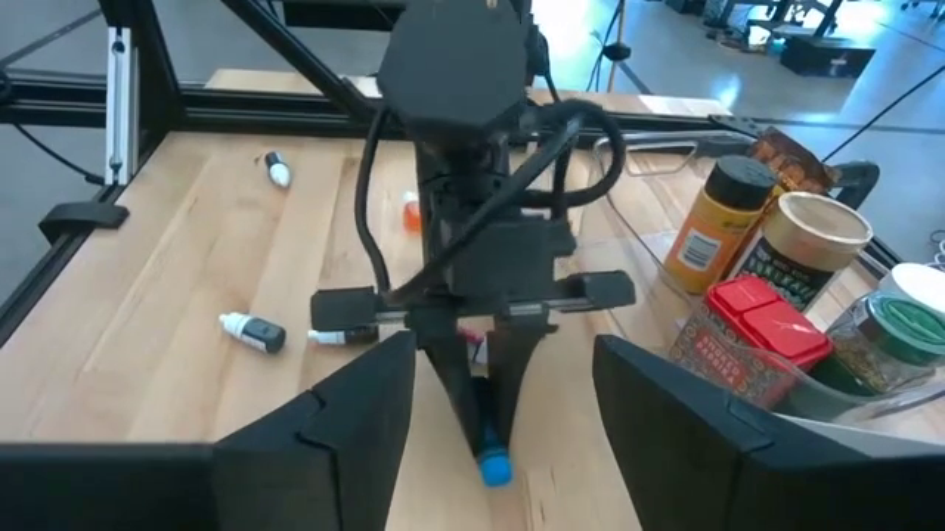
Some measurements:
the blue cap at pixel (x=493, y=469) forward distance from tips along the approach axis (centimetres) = 10.2
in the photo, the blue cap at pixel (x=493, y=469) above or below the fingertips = below
